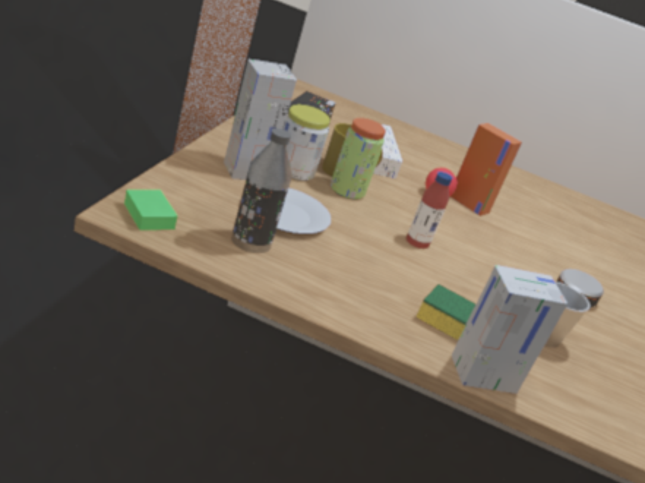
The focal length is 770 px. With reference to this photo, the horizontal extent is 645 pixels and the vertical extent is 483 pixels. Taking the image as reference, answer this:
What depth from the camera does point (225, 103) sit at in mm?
2583

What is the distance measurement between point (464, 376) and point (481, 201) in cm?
60.2

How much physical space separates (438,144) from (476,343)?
93.1cm

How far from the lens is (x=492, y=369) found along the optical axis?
1094 mm

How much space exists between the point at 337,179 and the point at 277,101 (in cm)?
20.7

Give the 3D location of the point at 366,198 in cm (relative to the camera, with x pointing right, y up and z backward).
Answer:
(8.8, 8.6, -154.6)

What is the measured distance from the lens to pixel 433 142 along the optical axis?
1931 millimetres

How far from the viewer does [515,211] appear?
67.27 inches

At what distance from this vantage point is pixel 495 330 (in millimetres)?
1055

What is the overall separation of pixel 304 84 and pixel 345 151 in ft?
1.974

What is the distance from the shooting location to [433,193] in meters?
1.379

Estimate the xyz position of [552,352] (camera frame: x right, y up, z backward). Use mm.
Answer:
(377, -181, -1252)

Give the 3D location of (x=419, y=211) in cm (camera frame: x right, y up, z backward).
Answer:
(17.6, 5.5, -140.5)

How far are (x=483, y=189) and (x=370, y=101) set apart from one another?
1.684ft

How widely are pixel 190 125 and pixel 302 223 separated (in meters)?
1.378

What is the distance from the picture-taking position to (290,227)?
133.6 cm

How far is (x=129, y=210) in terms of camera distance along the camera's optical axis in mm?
1242

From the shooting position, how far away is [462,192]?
164.7cm
